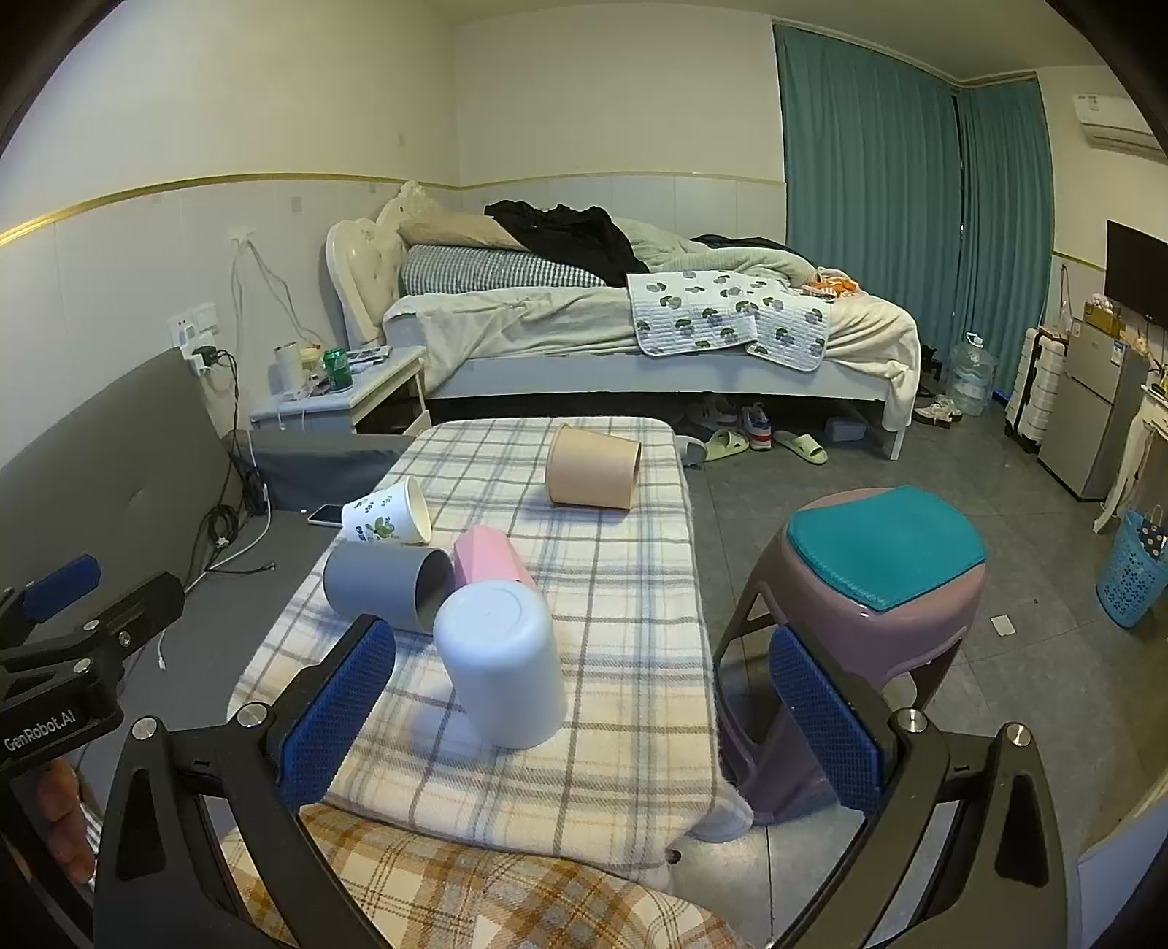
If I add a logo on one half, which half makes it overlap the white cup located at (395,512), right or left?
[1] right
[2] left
2

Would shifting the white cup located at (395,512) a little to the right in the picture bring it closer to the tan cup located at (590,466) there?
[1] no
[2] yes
2

